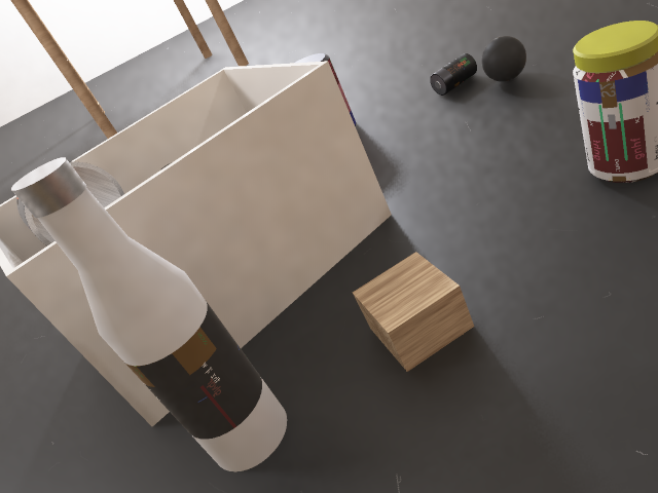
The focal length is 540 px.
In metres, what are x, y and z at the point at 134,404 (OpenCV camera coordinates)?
(-0.155, 0.126, 0.439)

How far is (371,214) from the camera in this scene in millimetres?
545

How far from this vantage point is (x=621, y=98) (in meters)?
0.402

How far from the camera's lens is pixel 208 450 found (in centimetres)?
37.2

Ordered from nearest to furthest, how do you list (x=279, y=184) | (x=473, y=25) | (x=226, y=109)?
(x=279, y=184) → (x=226, y=109) → (x=473, y=25)

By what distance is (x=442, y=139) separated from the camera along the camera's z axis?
65.1 cm

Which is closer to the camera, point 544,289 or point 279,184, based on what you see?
point 544,289

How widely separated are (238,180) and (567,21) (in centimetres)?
61.7

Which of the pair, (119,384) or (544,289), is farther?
(119,384)

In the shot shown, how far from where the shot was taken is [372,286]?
0.412 metres

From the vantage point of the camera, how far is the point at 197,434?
1.177 feet

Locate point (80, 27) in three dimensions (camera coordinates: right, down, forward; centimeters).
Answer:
(-107.3, -95.1, 238.8)

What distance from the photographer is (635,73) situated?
0.390 meters

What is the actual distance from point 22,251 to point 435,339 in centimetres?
41.4

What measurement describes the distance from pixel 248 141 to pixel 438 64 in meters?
0.524

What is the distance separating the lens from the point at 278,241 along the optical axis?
0.486 metres

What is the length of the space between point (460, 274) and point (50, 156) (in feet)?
4.481
